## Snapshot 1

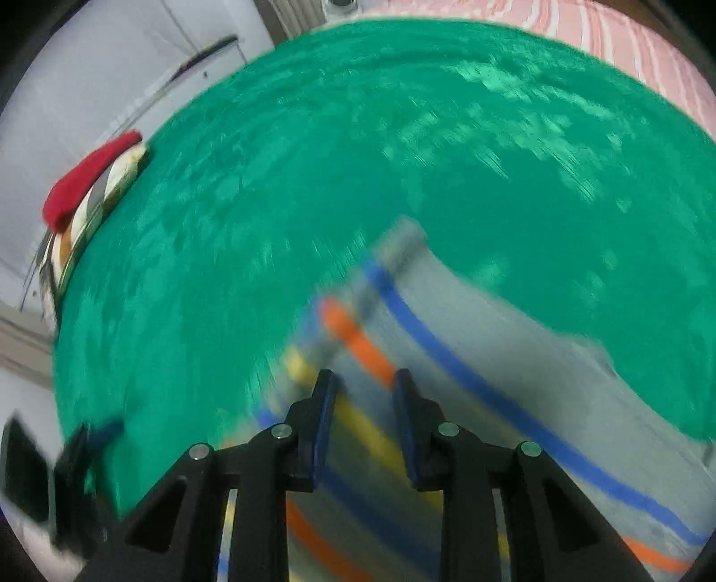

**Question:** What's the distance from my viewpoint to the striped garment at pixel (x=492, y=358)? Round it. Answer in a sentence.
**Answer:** The range from the camera to the striped garment at pixel (x=492, y=358) is 0.12 m.

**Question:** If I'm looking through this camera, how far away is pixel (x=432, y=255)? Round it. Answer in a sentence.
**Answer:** Pixel (x=432, y=255) appears at a camera distance of 0.15 m.

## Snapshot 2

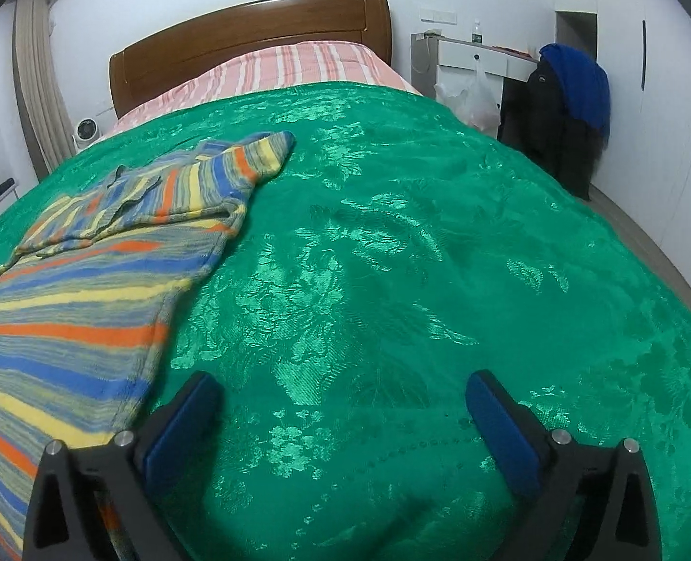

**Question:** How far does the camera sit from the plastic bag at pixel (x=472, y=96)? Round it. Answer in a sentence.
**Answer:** The depth of the plastic bag at pixel (x=472, y=96) is 1.19 m.

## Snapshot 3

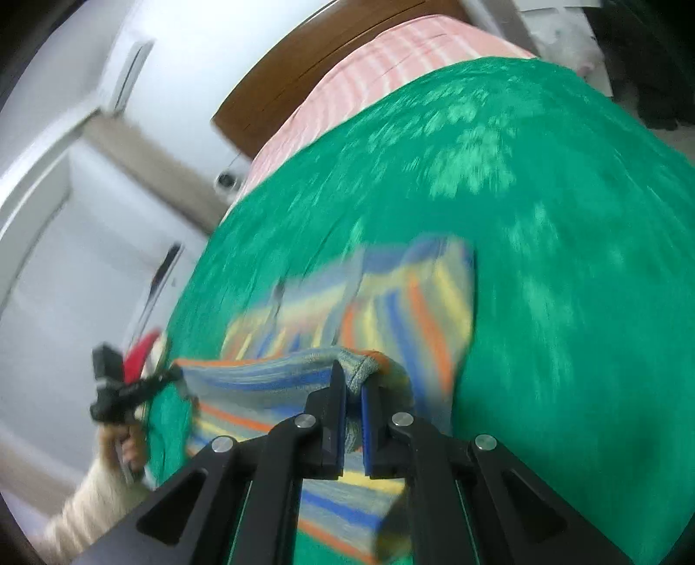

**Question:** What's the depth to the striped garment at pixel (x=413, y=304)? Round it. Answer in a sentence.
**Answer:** The striped garment at pixel (x=413, y=304) lies at roughly 0.23 m from the camera.

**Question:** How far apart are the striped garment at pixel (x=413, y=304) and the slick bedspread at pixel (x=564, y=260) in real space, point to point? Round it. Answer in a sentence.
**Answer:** Taking depth into account, the striped garment at pixel (x=413, y=304) and the slick bedspread at pixel (x=564, y=260) are 0.14 m apart.

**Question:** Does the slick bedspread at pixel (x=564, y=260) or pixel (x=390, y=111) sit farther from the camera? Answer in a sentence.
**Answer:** Looking at the slick bedspread at pixel (x=564, y=260) and pixel (x=390, y=111), the one further back is pixel (x=390, y=111).

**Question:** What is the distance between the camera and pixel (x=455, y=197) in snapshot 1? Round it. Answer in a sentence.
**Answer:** The distance from the camera to pixel (x=455, y=197) in snapshot 1 is 0.16 m.

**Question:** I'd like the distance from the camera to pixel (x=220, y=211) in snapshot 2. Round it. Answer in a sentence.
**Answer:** Relative to the camera, pixel (x=220, y=211) in snapshot 2 sits at a depth of 0.19 m.

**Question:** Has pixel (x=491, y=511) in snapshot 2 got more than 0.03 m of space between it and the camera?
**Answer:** yes

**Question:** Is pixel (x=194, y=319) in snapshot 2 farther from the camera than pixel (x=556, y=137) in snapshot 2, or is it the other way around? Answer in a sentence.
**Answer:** Given pixel (x=194, y=319) in snapshot 2 and pixel (x=556, y=137) in snapshot 2, the farther one from the lens is pixel (x=556, y=137) in snapshot 2.

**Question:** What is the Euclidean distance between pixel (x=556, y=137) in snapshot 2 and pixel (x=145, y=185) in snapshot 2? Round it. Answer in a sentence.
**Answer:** Pixel (x=556, y=137) in snapshot 2 and pixel (x=145, y=185) in snapshot 2 are 1.77 m apart.

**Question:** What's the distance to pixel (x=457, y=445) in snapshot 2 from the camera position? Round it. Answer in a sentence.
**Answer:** In camera coordinates, pixel (x=457, y=445) in snapshot 2 has a depth of 0.08 m.

